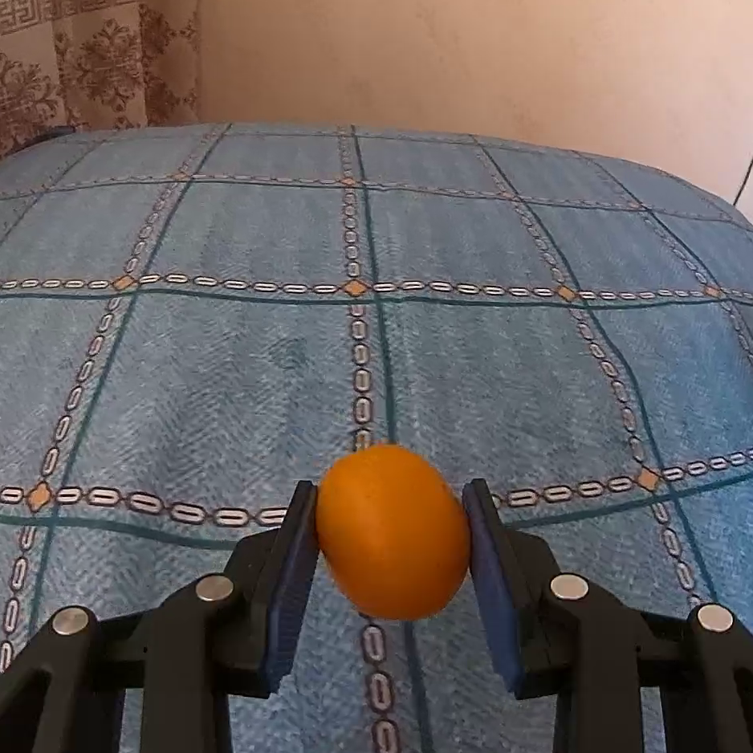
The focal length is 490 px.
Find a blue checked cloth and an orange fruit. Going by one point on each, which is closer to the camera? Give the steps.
Blue checked cloth: at (99, 372), depth ≈ 19.2 cm
Orange fruit: at (389, 520), depth ≈ 10.1 cm
Compare the depths: 10.1 < 19.2
Closer to the camera: orange fruit
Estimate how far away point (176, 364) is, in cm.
20.4
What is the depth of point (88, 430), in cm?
17.1
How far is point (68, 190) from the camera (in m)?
0.302
